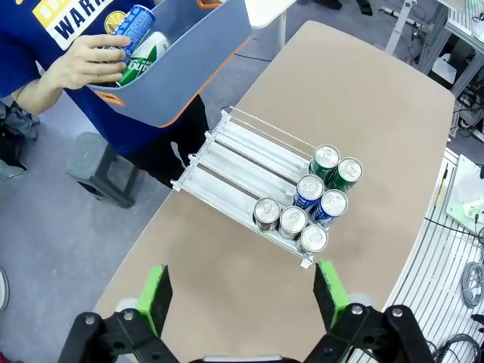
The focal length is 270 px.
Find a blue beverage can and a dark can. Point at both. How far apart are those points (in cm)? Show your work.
Blue beverage can: at (333, 204), depth ≈ 48.8 cm
Dark can: at (349, 173), depth ≈ 50.3 cm
Offset in the image plane ≈ 7.0 cm
Depth offset = 50.3 − 48.8 = 1.5 cm
Total distance = √(offset in the image plane² + depth offset²) = √(7.0² + 1.5²) = 7.2 cm
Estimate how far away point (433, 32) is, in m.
1.415
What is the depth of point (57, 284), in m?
1.532
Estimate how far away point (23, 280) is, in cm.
155.3
